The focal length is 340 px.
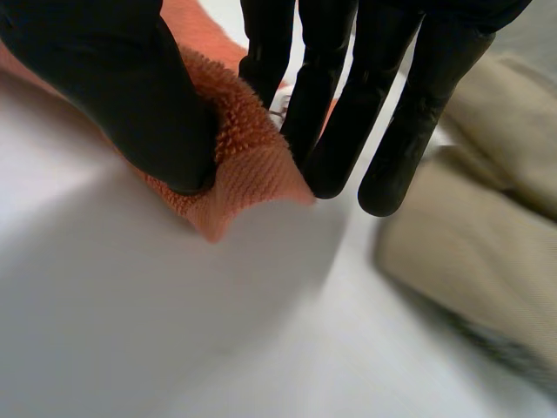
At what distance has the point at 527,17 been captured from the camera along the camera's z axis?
1.555ft
